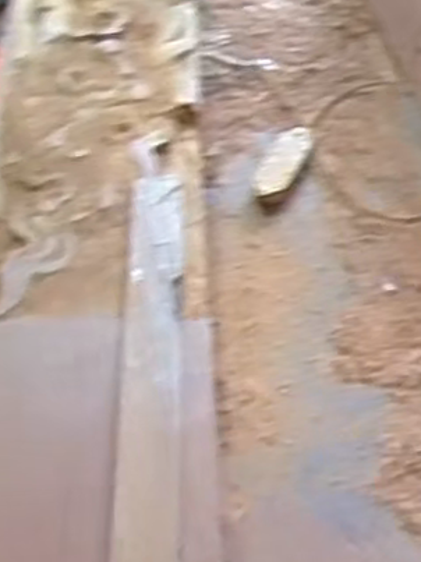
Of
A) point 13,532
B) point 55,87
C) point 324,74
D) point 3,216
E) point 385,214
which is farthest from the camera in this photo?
point 324,74

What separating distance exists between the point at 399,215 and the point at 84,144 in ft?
1.756

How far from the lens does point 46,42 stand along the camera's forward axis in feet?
4.569

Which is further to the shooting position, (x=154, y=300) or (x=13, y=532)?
(x=154, y=300)

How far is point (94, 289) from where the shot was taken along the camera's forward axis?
114.5cm

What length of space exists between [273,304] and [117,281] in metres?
0.334

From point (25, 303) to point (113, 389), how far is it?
14.6cm

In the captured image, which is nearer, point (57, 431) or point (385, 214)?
point (57, 431)

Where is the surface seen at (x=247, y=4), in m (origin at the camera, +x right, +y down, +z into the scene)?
(0.069, -0.526, 1.820)

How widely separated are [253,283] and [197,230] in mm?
207

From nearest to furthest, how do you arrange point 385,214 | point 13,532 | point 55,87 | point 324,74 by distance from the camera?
point 13,532 → point 55,87 → point 385,214 → point 324,74

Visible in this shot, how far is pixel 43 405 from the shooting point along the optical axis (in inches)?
40.97

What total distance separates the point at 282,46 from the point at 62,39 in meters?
0.502

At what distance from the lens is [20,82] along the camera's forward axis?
1325mm

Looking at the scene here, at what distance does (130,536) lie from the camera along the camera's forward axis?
971 millimetres

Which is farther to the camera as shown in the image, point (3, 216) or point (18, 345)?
point (3, 216)

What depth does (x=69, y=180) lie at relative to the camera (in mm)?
1247

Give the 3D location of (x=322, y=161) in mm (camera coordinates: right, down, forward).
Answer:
(184, -197, 1588)

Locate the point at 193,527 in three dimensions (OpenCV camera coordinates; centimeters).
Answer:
(-1.5, 23.7, 98.8)

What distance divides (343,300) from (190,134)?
0.333 meters

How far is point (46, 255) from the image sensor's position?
45.77 inches

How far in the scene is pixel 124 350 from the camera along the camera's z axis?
1.100 metres

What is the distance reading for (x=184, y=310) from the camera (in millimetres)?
1138
